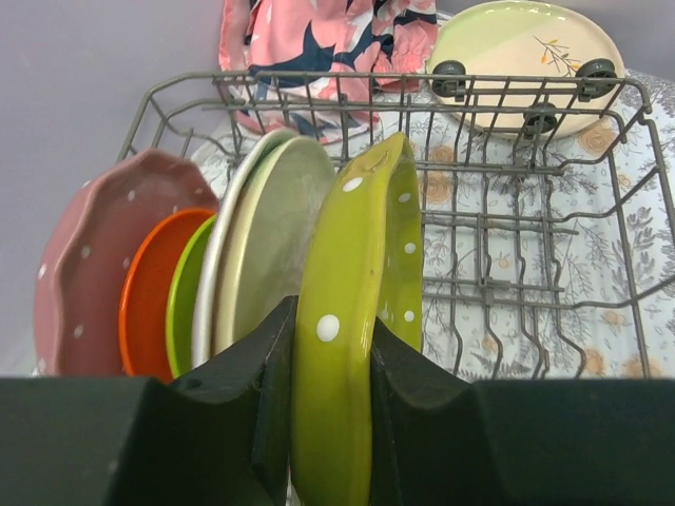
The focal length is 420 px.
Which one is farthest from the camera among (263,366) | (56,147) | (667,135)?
(667,135)

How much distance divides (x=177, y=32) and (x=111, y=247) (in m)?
0.26

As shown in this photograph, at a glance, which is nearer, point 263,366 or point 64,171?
point 263,366

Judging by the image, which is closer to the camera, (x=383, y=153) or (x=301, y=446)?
(x=301, y=446)

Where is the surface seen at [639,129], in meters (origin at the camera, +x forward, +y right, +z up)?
(0.426, 0.324, 0.133)

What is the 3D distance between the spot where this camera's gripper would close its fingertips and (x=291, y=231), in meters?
0.10

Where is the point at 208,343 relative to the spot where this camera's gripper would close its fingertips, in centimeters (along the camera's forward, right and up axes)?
(1.2, -4.6, -1.6)

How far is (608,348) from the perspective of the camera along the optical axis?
0.34 metres

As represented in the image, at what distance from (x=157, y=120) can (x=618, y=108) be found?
0.48 meters

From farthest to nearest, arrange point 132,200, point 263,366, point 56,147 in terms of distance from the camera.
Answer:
point 56,147 > point 132,200 > point 263,366

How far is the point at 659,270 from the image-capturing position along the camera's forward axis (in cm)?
36.3

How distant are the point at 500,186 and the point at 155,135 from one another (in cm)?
34.4

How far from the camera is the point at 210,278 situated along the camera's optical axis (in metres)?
0.16

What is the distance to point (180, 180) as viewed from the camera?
0.992ft

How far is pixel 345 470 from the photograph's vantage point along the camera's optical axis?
97 mm

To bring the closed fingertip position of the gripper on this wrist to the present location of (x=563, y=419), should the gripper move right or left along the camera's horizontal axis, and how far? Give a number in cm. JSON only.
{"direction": "right", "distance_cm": 1.9}

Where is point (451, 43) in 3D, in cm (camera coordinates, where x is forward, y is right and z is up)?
(48.5, 14.5, 25.2)

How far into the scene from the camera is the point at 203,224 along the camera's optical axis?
0.30 meters

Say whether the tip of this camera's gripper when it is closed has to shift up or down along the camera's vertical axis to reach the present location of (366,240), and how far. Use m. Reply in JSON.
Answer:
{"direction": "up", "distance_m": 0.022}

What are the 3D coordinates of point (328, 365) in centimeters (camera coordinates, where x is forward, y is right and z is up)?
(10.3, 0.0, -2.7)

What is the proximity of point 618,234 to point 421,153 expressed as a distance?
0.20 metres

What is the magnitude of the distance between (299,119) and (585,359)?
351 mm

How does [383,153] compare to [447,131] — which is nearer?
[383,153]

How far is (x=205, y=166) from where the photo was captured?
1.488ft

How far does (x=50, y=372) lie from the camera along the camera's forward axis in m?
0.20

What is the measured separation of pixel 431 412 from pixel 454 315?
33.4cm

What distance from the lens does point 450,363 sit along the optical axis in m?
0.35
